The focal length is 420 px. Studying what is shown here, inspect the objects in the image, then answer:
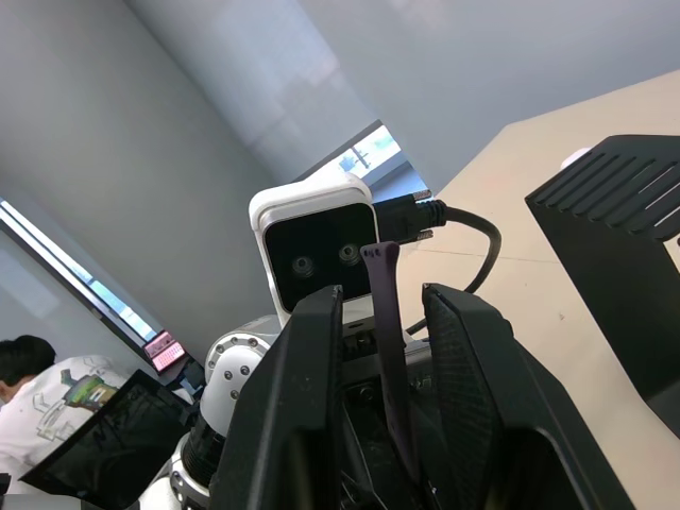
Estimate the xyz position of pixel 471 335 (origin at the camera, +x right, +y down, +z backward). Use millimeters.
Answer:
(22, 14, -72)

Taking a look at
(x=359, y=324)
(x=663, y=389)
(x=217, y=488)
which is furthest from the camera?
(x=663, y=389)

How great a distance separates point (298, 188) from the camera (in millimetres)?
153

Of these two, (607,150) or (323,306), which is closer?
(323,306)

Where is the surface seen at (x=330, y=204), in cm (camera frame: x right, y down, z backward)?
(-0.4, -1.7, -14.7)

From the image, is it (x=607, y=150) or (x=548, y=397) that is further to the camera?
(x=607, y=150)

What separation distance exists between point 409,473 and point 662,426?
0.24 meters

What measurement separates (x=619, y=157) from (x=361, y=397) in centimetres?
14.4

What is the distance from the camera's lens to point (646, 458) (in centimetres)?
23.8

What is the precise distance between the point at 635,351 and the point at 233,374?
22.3cm

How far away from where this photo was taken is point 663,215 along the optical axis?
0.443ft

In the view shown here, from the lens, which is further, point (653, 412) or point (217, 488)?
point (653, 412)

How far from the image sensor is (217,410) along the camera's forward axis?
0.817 ft

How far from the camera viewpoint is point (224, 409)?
0.25 metres

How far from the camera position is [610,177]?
0.17 meters

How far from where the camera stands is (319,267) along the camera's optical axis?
0.15 meters

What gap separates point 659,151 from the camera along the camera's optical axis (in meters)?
0.16

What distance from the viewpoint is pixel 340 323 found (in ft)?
0.27

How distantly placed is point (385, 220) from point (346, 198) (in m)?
0.02

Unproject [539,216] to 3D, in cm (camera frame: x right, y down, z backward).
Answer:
(9.3, -1.8, -19.6)

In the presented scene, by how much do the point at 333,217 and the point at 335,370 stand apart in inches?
3.46

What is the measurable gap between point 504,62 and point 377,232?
922 millimetres

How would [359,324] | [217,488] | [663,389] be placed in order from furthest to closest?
[663,389], [359,324], [217,488]
